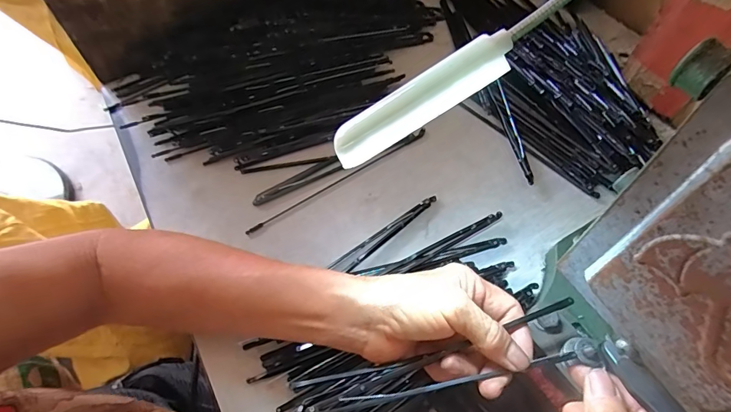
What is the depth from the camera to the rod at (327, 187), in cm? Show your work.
Edge pixels: (247, 234), (425, 130)
Real size across the view ≈ 20.0 cm
Size in the image = √((425 - 247)² + (234 - 130)²) = 206 px
Focal length ≈ 420 px
Distance = focal length × real size / size in the image = 420 × 20.0 / 206 = 40.8 cm
